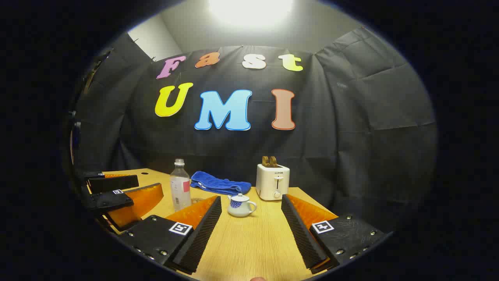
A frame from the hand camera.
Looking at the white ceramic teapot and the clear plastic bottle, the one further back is the white ceramic teapot.
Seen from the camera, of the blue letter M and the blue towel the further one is the blue letter M.
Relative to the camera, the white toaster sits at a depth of forty-seven centimetres.
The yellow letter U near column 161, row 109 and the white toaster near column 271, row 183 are eighty-nine centimetres apart.
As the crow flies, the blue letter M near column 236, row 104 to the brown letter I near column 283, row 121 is thirty-one centimetres.
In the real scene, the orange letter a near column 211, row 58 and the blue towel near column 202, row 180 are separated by one hundred ten centimetres, point to point.
